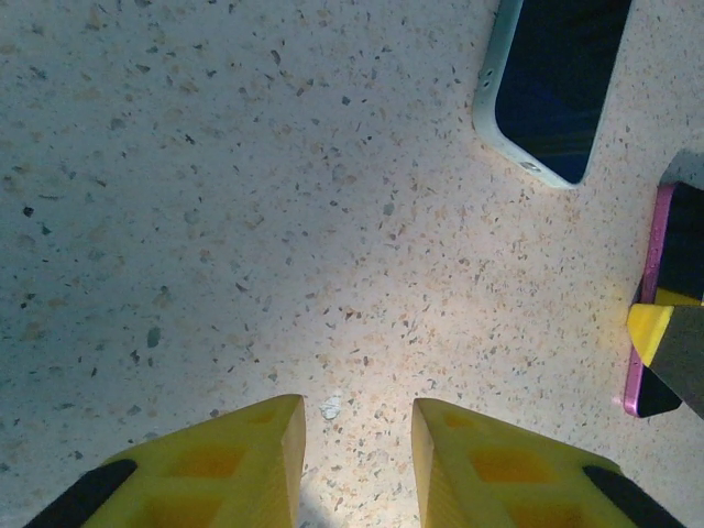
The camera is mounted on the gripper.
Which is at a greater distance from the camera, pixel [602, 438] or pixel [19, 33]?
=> pixel [602, 438]
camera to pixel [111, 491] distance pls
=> 2.2 in
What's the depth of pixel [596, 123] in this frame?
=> 7.9 in
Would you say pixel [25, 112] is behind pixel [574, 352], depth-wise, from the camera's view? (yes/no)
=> no
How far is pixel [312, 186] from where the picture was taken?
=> 5.3 in
